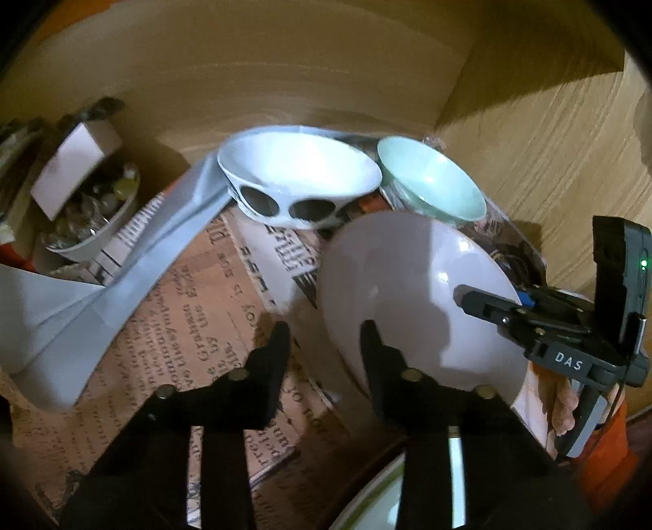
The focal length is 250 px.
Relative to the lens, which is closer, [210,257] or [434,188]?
[210,257]

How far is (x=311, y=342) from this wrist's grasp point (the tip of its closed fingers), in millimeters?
32

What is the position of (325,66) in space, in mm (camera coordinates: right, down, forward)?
(1, -199, 195)

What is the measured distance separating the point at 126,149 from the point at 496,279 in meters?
0.343

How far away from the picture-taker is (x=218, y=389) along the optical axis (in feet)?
0.237

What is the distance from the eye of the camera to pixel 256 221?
0.672ft

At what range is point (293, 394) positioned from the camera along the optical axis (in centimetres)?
13.2

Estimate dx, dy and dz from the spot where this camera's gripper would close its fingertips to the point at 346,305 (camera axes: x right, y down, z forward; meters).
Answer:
(0.013, -0.011, 0.011)

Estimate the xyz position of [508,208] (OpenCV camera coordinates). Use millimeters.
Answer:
(253, -75, 268)

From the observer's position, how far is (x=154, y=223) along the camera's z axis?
0.152 metres

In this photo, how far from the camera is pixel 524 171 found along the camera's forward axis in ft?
0.753

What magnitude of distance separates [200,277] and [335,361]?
0.361 feet

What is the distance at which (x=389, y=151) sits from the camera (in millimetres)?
262

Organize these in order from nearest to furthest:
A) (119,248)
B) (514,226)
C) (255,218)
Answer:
1. (119,248)
2. (255,218)
3. (514,226)

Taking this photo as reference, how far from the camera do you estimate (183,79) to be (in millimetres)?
144

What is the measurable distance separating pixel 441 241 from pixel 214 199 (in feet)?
0.633

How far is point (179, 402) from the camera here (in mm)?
64

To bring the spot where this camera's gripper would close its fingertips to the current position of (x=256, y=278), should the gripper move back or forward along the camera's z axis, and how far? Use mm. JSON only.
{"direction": "forward", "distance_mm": 44}

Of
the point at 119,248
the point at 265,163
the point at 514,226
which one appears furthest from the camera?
the point at 514,226

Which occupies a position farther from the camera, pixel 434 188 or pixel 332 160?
pixel 434 188

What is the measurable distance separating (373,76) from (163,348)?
1.072ft

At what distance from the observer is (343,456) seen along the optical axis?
11.3cm

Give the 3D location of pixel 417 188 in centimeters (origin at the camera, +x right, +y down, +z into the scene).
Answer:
(11.8, -9.5, 29.4)

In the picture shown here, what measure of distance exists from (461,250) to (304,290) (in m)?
0.127

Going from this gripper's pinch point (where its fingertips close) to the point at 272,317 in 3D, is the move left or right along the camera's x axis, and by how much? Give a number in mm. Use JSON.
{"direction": "left", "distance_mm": 34}

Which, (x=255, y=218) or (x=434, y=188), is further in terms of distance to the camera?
(x=434, y=188)

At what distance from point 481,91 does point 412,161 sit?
0.539 feet
